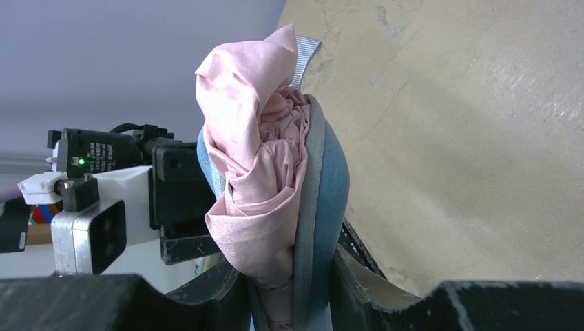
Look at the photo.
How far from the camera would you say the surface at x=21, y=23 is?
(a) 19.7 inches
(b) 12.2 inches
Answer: a
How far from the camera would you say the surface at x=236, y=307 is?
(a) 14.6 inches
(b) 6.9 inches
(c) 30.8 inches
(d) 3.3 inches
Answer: d
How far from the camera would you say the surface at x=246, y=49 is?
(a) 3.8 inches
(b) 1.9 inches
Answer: a
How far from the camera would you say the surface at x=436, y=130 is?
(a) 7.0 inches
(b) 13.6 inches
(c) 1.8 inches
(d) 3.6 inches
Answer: b
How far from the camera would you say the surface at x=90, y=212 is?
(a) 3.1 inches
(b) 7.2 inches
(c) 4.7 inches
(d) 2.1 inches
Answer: b
